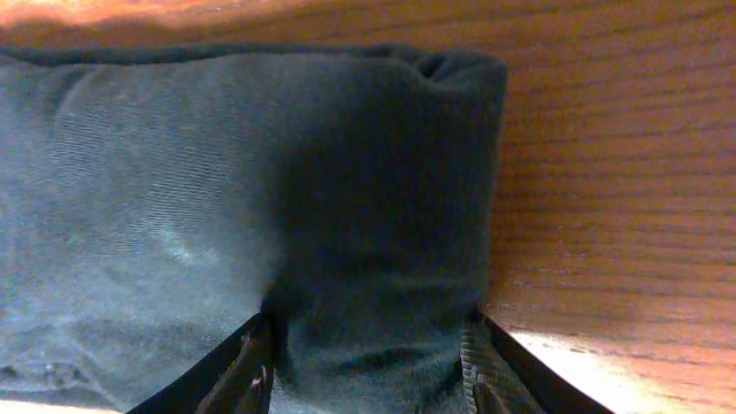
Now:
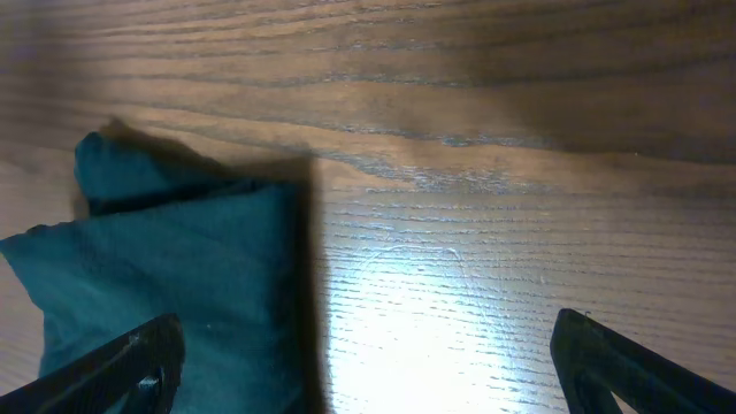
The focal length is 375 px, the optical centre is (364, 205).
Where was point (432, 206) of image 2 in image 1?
out of view
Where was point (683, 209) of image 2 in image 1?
out of view
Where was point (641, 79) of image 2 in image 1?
out of view
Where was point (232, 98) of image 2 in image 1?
out of view
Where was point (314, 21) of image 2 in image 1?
out of view
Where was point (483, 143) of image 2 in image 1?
out of view
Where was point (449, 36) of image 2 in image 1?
out of view
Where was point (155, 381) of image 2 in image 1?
on the gripper
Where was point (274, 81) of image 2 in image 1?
out of view
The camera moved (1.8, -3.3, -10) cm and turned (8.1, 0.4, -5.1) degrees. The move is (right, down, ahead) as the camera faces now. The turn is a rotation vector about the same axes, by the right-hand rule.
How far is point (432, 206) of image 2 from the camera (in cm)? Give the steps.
Match in image 1: out of view, so can't triangulate
Estimated depth ≈ 17.5 cm
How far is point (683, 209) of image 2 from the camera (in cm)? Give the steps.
Match in image 1: out of view, so can't triangulate
Estimated depth ≈ 14.3 cm
